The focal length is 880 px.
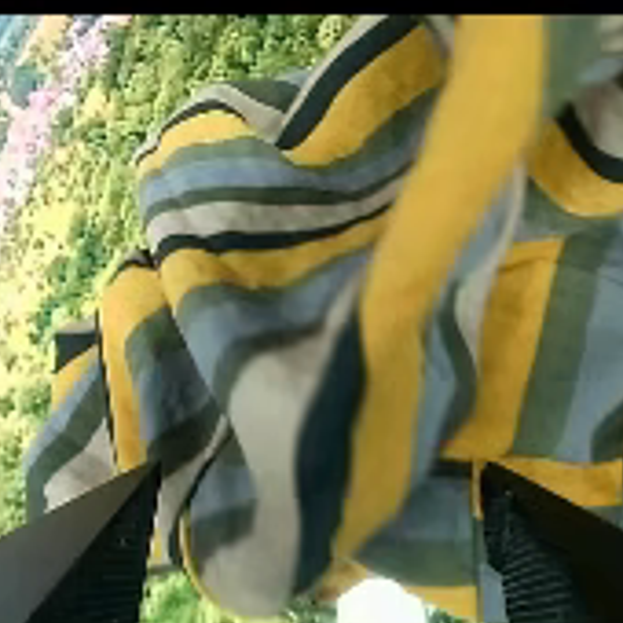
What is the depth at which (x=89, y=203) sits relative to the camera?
0.41m

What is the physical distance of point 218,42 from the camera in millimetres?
424

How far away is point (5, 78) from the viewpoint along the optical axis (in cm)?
42.5

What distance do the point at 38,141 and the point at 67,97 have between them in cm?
2.6

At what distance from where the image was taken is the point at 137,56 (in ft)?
1.40

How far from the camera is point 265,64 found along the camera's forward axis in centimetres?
41.8

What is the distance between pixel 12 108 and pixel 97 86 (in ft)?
0.14

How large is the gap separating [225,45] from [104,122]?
68mm

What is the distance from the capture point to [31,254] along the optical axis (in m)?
0.41

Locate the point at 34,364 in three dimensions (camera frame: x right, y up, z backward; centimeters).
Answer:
(-12.5, -2.4, -39.8)

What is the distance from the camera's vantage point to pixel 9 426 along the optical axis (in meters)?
0.39

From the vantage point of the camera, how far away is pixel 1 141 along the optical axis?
1.376 ft

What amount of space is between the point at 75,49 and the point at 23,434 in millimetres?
185

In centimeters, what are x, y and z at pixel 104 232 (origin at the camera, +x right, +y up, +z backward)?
(-9.6, 3.7, -40.9)

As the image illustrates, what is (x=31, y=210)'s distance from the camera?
0.41 metres

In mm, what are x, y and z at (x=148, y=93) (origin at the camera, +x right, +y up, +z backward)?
(-77, 104, -421)
